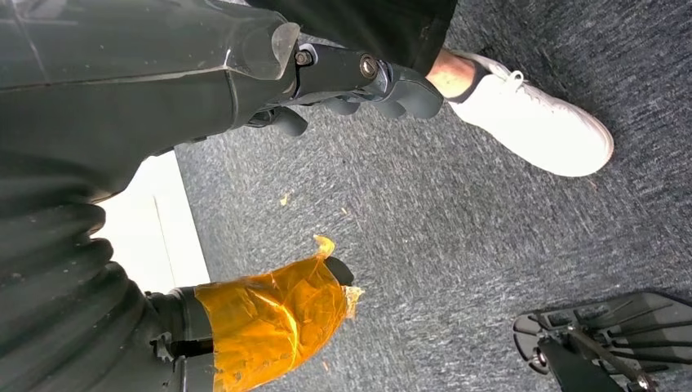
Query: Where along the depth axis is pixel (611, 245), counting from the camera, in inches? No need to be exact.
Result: Roughly 18 inches.
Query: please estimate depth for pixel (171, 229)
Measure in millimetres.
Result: Roughly 1305 millimetres.
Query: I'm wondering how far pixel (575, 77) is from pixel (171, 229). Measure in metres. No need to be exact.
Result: Roughly 1.30 metres.
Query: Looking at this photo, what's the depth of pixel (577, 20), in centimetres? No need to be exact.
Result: Roughly 47 centimetres.
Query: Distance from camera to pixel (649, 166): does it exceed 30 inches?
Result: No.
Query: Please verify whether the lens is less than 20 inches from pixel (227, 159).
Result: No.
